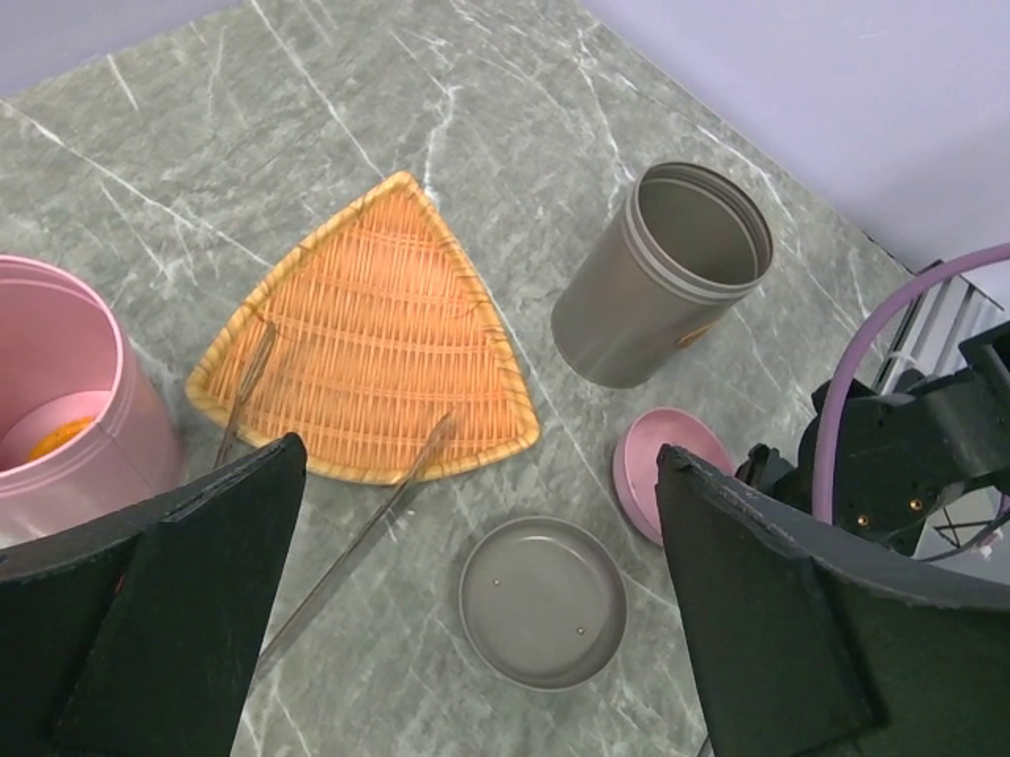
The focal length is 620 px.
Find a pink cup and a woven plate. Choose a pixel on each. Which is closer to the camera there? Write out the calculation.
Pink cup: at (68, 361), depth ≈ 33.6 cm
Woven plate: at (390, 335), depth ≈ 47.1 cm
Comparison: 33.6 < 47.1
Answer: pink cup
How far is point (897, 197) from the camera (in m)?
0.703
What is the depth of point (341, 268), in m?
0.463
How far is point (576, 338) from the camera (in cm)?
49.3
